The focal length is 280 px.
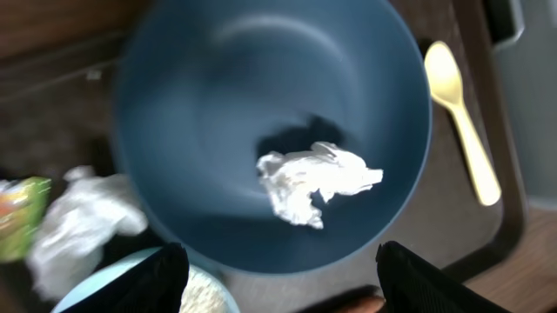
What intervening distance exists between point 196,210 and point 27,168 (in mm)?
120

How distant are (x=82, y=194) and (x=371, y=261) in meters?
0.229

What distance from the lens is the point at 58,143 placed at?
7.71 inches

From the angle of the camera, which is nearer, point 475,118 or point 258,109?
point 258,109

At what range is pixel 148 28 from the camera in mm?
158

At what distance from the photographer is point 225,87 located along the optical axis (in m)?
0.211

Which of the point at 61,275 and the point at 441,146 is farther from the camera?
the point at 441,146

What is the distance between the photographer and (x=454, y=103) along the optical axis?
0.239 m

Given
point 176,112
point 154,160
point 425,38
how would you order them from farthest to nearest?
1. point 425,38
2. point 176,112
3. point 154,160

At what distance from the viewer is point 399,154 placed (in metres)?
0.204

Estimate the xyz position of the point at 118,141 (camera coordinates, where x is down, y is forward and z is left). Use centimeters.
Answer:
(-0.9, 15.7, 9.1)

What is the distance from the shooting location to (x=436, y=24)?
239mm

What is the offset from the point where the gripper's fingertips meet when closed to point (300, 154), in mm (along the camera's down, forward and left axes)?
(-36, 102, -15)

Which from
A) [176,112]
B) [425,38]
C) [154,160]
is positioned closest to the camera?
[154,160]

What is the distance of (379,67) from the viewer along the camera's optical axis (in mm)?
205

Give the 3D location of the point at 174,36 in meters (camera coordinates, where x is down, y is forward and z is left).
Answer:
(-0.076, 0.177, 0.067)

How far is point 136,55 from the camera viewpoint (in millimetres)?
159

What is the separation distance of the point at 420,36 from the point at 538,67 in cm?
9.0

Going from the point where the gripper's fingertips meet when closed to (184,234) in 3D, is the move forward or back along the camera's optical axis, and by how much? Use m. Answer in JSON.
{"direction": "forward", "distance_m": 0.080}

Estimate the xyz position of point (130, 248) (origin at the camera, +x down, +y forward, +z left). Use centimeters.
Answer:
(6.9, 21.1, 11.3)

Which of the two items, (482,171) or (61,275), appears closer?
(61,275)

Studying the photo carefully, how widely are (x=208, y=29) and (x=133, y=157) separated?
101 mm

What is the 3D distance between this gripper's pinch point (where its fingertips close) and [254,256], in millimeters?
104

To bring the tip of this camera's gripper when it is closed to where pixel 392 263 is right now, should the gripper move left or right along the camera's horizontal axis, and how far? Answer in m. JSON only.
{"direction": "right", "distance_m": 0.034}

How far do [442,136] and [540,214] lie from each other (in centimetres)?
14.6

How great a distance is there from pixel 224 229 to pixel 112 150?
0.323 ft

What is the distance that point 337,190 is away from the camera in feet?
0.639
